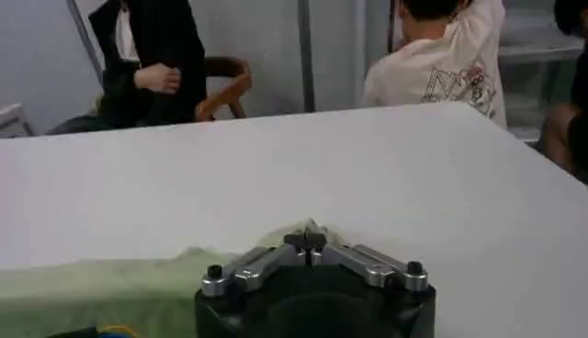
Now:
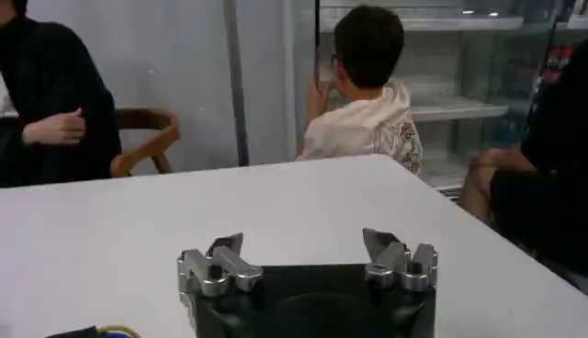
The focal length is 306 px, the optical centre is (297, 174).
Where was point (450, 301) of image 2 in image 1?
[518, 242]
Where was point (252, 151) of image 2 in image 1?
[319, 97]
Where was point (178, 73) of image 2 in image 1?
[248, 18]
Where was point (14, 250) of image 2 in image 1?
[141, 176]
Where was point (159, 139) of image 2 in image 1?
[234, 87]
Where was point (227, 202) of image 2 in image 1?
[304, 144]
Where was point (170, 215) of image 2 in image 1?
[255, 154]
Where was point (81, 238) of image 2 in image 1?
[187, 169]
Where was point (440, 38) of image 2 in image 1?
out of view
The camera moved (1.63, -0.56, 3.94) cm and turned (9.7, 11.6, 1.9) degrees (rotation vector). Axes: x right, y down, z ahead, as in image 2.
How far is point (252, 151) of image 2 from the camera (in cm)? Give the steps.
In image 1: (319, 97)
Lens distortion: small
Corrected for the turn = (319, 97) rotated by (-9.7, -11.6, -1.9) degrees = (255, 151)
Shift in x = 255 − 252 = 3 px, too small to triangulate
Depth by eye ≈ 191.1 cm
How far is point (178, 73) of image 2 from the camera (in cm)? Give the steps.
In image 1: (248, 18)
Lens distortion: small
Corrected for the turn = (248, 18) rotated by (-9.7, -11.6, -1.9) degrees = (183, 75)
Shift in x = 183 − 178 = 5 px, too small to triangulate
Depth by eye ≈ 167.9 cm
